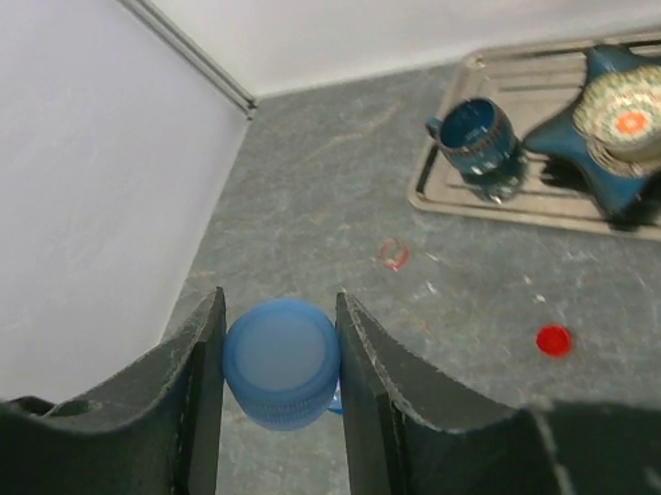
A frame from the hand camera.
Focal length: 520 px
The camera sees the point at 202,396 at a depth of 9.7 cm.
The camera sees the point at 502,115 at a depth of 62.1 cm.
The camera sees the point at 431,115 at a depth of 76.2 cm.
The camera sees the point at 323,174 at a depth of 84.0 cm.
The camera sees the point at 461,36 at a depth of 76.9 cm.
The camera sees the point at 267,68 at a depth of 97.8 cm.
